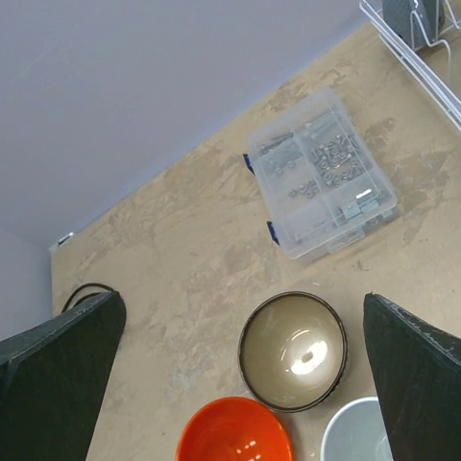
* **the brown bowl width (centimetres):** 11.1
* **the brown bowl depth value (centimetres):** 44.5
